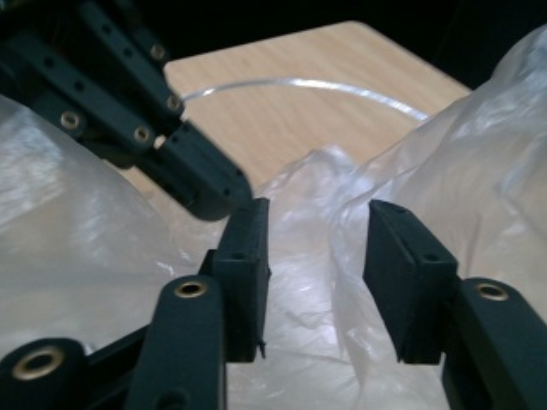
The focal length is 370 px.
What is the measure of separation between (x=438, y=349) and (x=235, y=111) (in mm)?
389

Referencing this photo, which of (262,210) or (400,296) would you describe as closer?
(400,296)

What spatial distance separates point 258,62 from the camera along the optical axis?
0.510 metres

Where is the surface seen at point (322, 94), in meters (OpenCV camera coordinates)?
(0.062, -0.139, 0.466)

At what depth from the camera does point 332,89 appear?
0.476 metres

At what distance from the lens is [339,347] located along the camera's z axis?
0.848 feet

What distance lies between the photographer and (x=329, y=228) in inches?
12.59

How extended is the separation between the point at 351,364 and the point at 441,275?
0.203 m

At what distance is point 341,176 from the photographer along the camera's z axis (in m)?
0.358

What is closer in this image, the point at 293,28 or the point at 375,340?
the point at 375,340

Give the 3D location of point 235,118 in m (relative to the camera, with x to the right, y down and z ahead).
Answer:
(-0.043, -0.098, 0.425)

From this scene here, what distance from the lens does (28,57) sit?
0.116 meters

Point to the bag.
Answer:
[344, 248]

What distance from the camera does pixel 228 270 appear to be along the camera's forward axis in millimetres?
75

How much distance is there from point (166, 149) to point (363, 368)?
0.650ft

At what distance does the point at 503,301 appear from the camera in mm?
66

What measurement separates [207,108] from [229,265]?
1.271 feet

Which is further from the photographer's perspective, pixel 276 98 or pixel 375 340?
pixel 276 98
